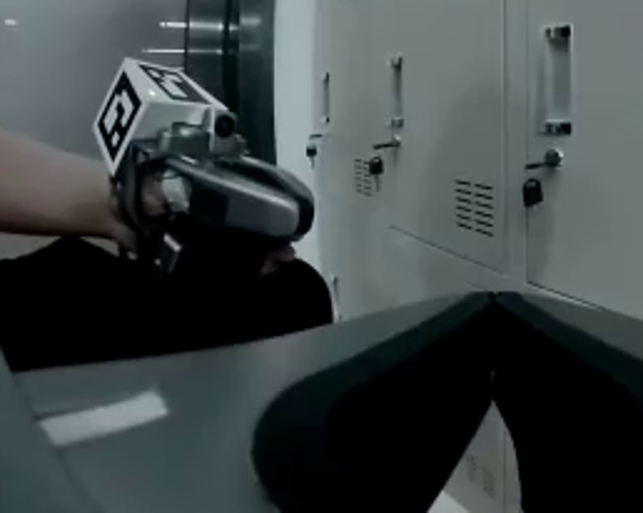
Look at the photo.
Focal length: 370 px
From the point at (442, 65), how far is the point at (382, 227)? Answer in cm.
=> around 30.8 cm
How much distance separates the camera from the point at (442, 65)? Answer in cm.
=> around 42.4 cm
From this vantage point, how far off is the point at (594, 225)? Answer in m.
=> around 0.289 m
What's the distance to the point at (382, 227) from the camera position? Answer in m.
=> around 0.662 m
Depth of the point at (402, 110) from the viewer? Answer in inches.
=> around 20.8 in
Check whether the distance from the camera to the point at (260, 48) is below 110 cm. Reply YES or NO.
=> YES
